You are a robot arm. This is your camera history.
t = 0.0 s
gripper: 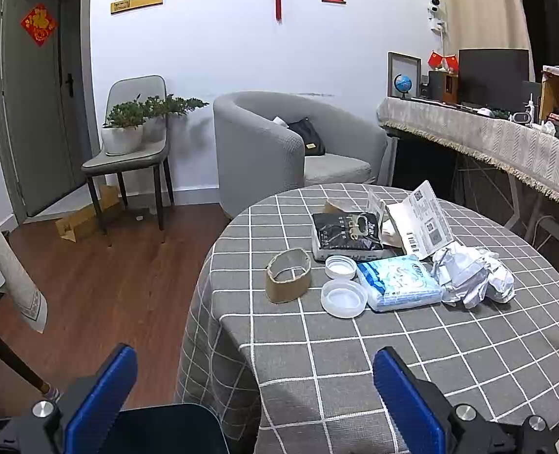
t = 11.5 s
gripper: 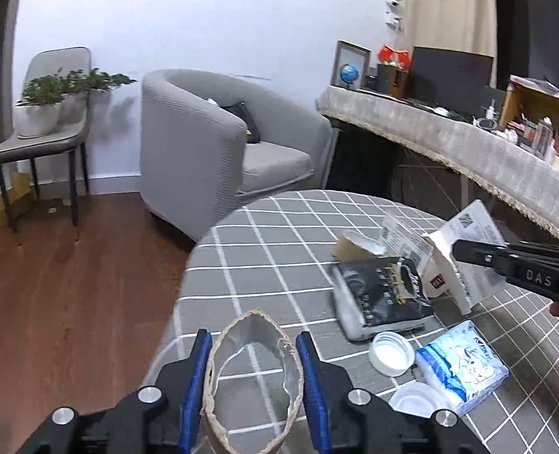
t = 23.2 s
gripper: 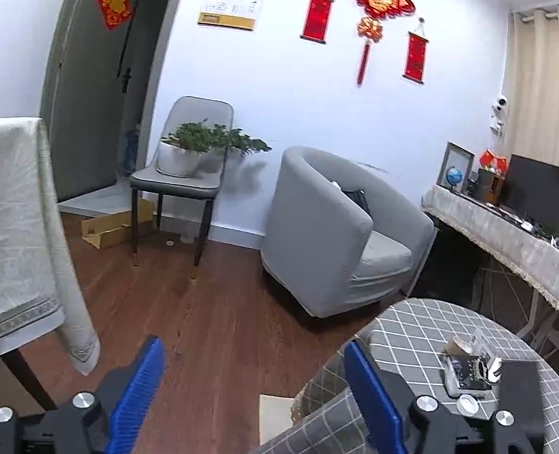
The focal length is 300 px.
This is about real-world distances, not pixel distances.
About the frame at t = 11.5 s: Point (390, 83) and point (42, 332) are 201.9 centimeters apart.
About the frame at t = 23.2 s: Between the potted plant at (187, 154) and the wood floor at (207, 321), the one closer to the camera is the wood floor.
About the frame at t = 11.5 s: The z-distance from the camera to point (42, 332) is 62.3 centimeters.
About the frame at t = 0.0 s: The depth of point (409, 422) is 7.2 centimeters.
